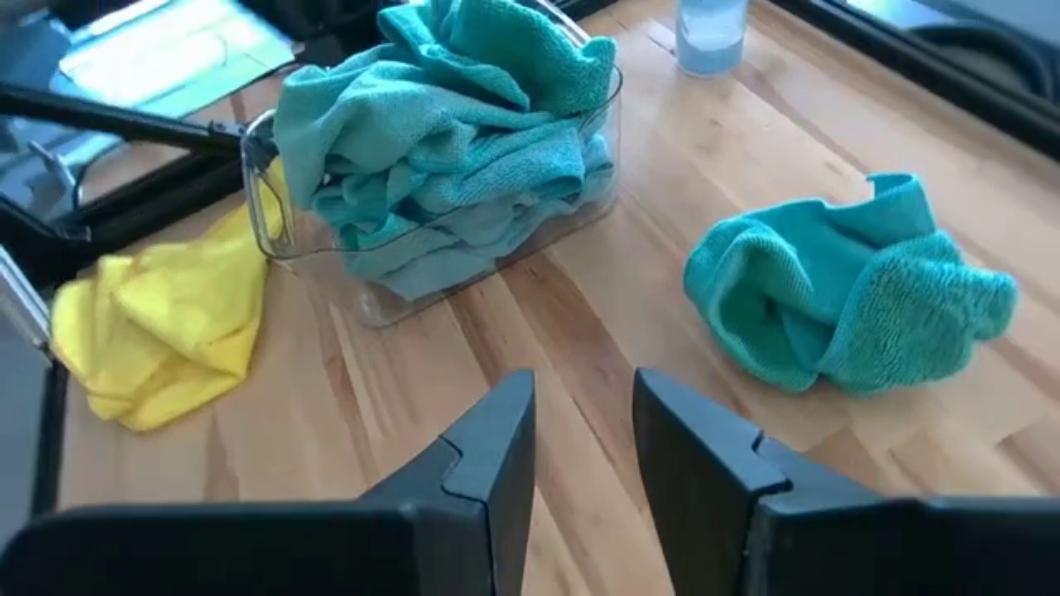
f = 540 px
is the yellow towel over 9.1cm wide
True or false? True.
